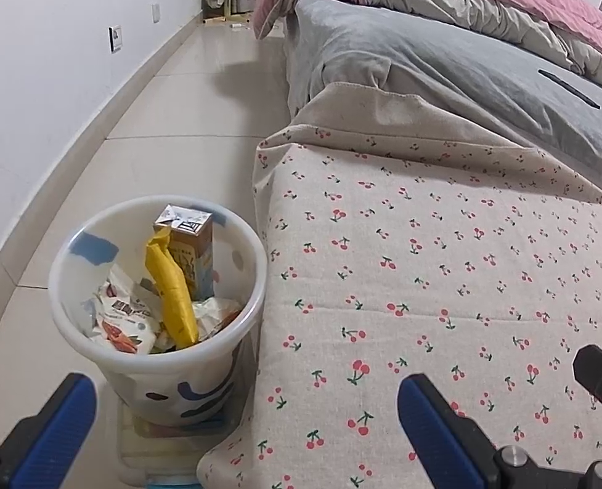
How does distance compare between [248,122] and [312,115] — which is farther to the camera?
[248,122]

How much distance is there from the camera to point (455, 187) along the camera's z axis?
0.411 meters

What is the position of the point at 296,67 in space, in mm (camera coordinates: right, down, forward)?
(0, -454, 899)

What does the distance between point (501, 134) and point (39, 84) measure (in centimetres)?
89.9

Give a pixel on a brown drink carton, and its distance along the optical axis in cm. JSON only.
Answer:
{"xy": [191, 245], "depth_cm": 32.6}

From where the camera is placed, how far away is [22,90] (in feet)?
1.967

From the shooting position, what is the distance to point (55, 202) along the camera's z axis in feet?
2.473

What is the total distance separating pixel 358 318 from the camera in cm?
26.3

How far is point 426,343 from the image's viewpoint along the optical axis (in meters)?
0.255

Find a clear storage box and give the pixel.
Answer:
(163,454)

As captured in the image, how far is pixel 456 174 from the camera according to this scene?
16.93 inches

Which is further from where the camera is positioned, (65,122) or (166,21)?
(166,21)

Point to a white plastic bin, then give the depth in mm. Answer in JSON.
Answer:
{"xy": [163, 374], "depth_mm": 233}

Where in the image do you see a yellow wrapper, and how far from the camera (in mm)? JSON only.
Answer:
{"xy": [172, 294], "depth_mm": 277}

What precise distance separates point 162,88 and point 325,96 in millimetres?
1158

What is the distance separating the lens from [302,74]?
72.6 cm

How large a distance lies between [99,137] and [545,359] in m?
1.147

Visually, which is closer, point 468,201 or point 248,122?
point 468,201

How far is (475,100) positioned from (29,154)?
0.834m

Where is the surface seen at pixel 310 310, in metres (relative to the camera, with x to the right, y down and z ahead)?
(0.007, 0.046, 0.263)

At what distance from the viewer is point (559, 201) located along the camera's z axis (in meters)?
0.439
